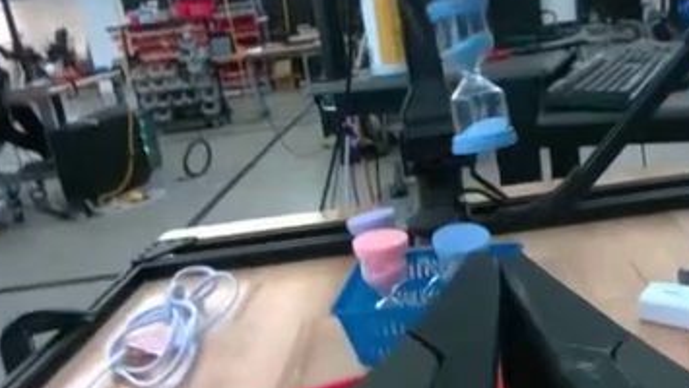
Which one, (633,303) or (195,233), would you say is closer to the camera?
(633,303)

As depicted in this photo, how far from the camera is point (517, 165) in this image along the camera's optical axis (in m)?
1.036

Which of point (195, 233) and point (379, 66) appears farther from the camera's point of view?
point (379, 66)

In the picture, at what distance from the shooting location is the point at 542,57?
111.9 cm

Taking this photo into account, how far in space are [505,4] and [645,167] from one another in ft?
1.778

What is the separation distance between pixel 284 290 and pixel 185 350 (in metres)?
0.138

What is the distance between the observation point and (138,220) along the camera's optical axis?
3926 millimetres

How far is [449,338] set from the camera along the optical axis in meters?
0.073

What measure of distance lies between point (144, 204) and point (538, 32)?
3385 millimetres

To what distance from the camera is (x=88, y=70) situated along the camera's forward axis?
5.004 meters

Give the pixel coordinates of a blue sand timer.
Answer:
(474,76)

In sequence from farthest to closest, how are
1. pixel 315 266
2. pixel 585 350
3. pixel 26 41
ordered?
pixel 26 41, pixel 315 266, pixel 585 350

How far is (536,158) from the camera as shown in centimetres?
102.2

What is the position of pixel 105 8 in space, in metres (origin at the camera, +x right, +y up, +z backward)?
(-1.756, 1.393, -4.952)

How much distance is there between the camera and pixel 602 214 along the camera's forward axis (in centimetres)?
70.5

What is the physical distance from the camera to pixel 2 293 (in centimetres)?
317.3

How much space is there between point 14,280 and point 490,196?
10.300 ft

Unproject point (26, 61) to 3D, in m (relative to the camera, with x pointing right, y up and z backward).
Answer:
(-2.148, 0.919, -4.629)
